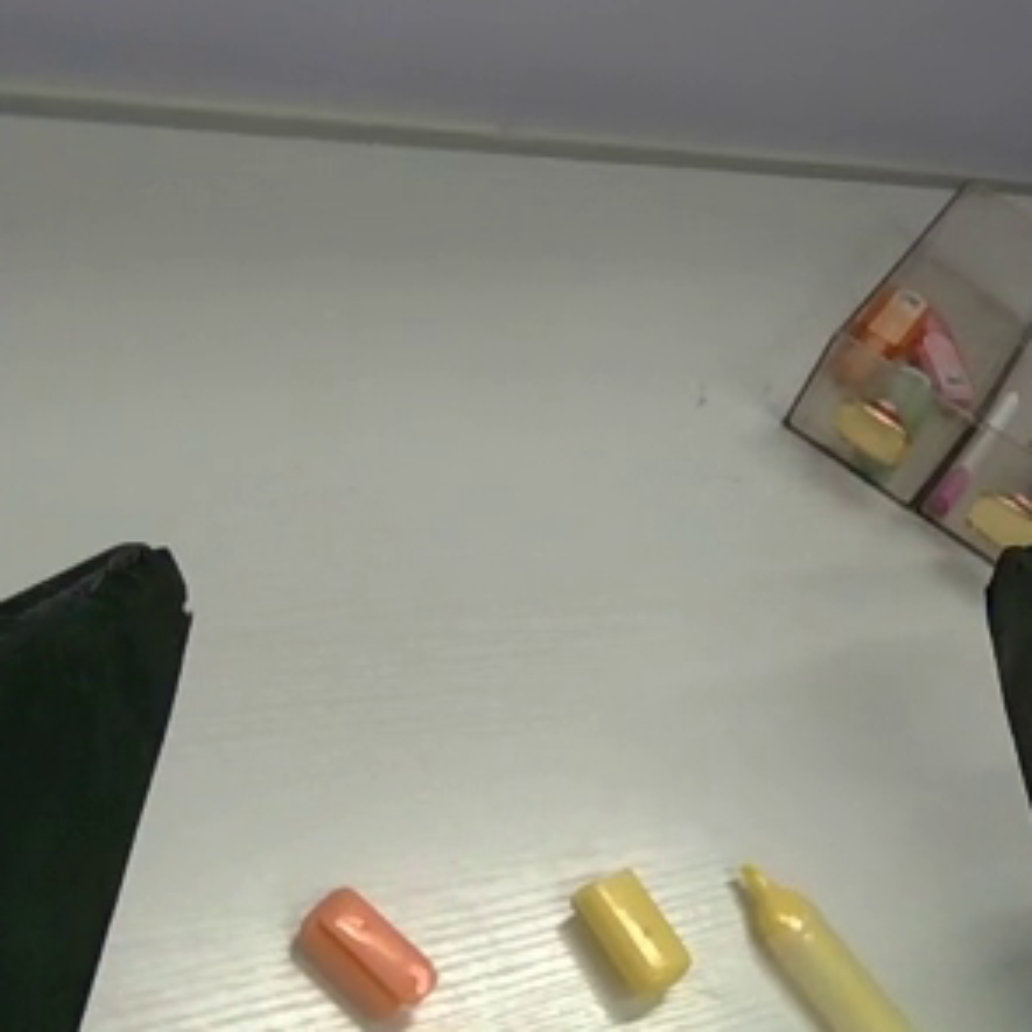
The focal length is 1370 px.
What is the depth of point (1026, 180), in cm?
100.2
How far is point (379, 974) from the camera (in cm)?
41.5
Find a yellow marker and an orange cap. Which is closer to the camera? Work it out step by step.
Yellow marker: pixel (792, 928), depth ≈ 48.2 cm
Orange cap: pixel (351, 942), depth ≈ 41.8 cm
Comparison: 41.8 < 48.2
Answer: orange cap
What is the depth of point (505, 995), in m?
0.439
